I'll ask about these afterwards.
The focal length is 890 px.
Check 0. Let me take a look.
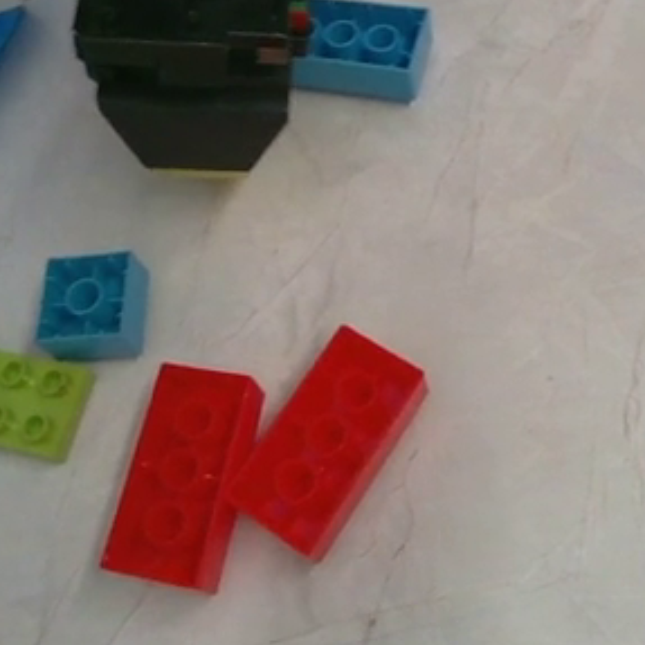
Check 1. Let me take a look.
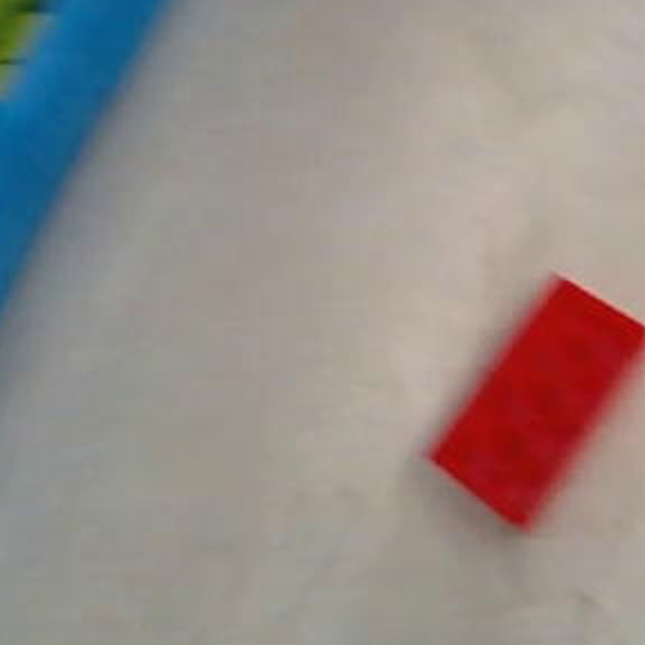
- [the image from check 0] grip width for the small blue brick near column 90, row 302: 3.6 centimetres
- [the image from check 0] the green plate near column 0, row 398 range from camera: 30.3 centimetres
